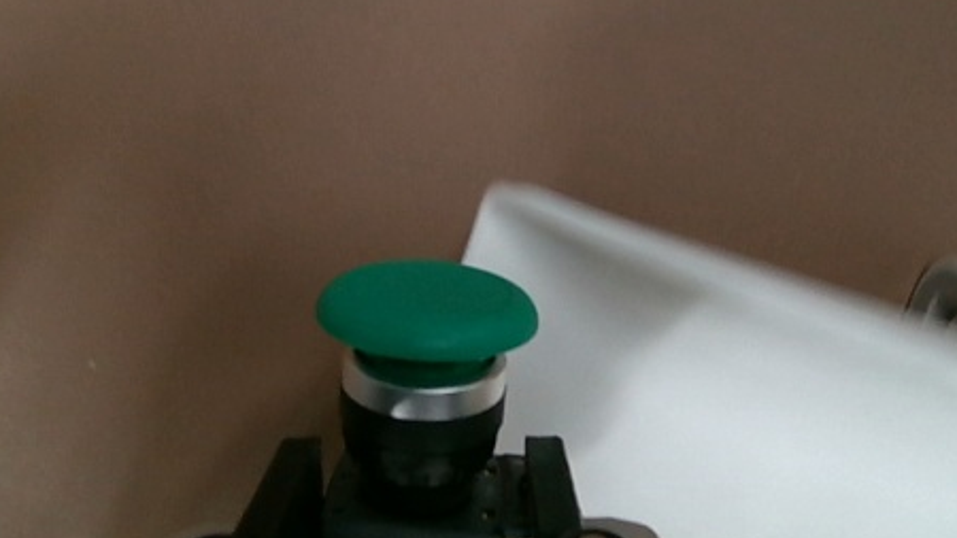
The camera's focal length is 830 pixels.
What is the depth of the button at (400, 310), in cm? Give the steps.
True span ≈ 3.8 cm
Endpoints: (317, 306), (536, 317)
Span in the image = √((536 − 317)² + (317 − 306)²) = 219 px
Depth = focal length × true span ÷ span in the image = 830 × 3.8 ÷ 219 = 14.4 cm
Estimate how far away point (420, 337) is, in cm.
13.5
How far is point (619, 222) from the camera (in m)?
0.28
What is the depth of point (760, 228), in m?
0.28
